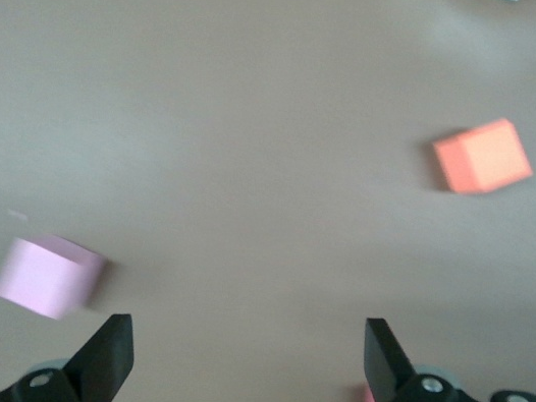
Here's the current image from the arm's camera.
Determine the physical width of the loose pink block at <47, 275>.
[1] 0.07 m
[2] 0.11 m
2

